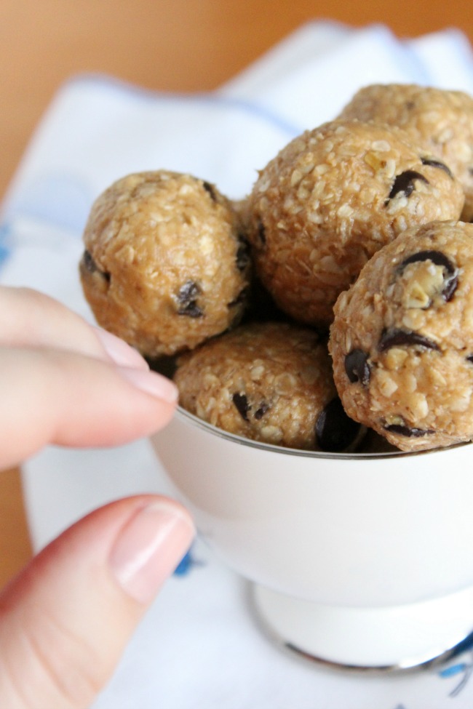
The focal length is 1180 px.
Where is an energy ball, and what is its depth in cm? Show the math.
Pixel: (340, 209)
Edge pixels: (260, 275), (418, 147)
Size in pixels = √((418 - 260)² + (275 - 147)²) = 203 px
True size ≈ 3.6 cm
Distance = focal length · true size / size in pixels = 1180 · 3.6 / 203 = 20.9 cm
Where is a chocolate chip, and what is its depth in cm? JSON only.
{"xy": [404, 339], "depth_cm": 18.1}
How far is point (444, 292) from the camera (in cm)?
17.9
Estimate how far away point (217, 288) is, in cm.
21.7
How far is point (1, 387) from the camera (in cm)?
15.0
